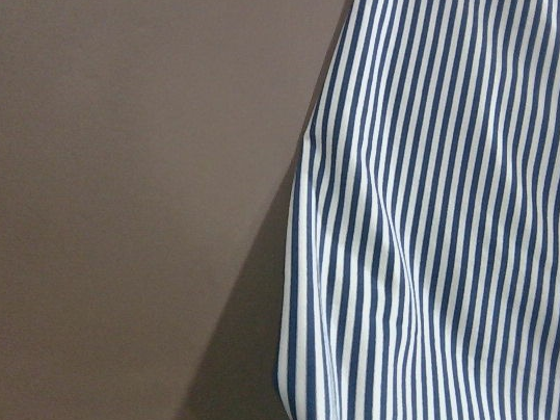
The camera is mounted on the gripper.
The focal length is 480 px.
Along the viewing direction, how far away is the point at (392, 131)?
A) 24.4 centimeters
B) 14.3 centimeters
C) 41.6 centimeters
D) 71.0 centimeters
A)
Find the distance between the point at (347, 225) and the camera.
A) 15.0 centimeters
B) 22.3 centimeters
B)
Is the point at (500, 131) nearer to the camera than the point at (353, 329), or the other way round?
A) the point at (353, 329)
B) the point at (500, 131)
A)
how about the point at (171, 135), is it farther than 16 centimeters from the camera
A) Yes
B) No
A)
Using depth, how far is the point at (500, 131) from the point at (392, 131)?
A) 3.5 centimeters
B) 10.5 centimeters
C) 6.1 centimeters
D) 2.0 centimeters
C)
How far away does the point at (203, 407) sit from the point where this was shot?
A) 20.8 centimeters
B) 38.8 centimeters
A)
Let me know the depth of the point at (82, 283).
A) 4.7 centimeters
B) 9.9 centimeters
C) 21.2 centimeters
C)
